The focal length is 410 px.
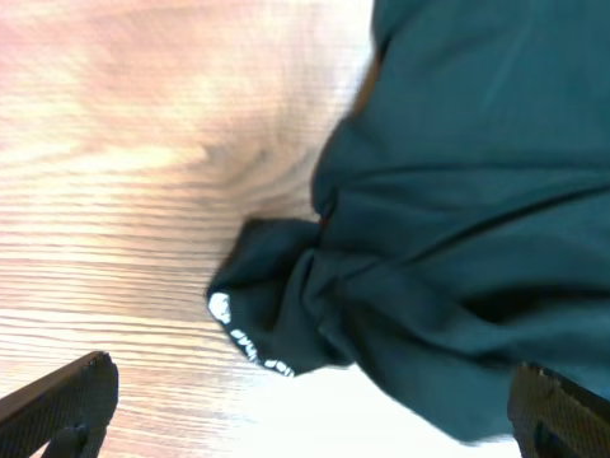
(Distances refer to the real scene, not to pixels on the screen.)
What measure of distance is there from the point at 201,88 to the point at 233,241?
95mm

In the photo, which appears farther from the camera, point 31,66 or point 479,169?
point 31,66

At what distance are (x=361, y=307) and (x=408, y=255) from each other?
4.3 cm

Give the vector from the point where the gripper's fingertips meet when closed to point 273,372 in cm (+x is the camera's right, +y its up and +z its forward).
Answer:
(-2.3, -6.5, 19.0)

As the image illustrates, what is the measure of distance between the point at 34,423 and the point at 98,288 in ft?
0.785

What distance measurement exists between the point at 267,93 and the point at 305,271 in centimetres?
10.9

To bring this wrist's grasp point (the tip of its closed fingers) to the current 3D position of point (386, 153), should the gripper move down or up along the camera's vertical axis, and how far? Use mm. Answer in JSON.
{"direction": "up", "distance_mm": 78}

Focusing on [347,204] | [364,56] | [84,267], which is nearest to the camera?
[364,56]

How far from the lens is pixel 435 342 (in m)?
0.244

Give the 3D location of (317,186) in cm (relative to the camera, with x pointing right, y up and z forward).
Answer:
(0.7, 2.6, 25.1)

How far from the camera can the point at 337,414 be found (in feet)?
0.940

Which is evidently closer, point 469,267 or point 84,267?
point 469,267

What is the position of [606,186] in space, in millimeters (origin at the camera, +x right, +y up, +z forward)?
(172, 24, 229)

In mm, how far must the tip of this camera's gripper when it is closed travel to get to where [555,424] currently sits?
50

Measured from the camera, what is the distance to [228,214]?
0.263m

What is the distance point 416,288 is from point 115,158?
0.206 metres

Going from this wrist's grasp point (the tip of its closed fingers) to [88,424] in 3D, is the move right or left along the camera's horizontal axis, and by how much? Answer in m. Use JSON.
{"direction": "left", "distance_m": 0.046}

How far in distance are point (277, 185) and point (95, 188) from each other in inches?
4.73

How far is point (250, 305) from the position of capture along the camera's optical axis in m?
0.262

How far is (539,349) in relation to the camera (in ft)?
0.810

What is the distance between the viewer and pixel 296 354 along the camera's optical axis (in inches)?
10.33

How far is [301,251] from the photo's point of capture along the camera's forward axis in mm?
259

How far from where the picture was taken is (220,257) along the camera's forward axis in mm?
270

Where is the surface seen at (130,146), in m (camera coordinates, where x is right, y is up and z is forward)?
(-0.109, 0.051, 0.261)

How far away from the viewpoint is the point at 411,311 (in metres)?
0.249

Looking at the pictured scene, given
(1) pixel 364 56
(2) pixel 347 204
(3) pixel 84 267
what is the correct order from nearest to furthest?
1. (1) pixel 364 56
2. (2) pixel 347 204
3. (3) pixel 84 267

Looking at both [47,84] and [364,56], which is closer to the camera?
[364,56]
